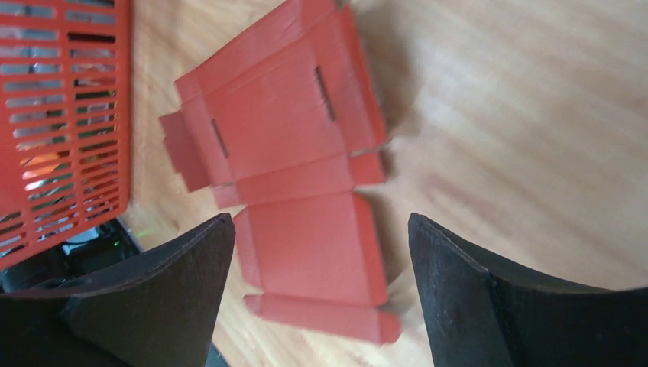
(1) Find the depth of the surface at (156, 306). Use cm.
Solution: About 8.3 centimetres.
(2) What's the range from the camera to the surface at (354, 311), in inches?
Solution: About 8.9 inches.
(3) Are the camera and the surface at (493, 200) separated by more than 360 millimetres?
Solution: No.
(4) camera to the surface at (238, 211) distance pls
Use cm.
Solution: About 30.4 centimetres.
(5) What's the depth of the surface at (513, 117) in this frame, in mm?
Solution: About 151 millimetres.
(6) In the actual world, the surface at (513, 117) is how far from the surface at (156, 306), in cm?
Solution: About 16.0 centimetres.
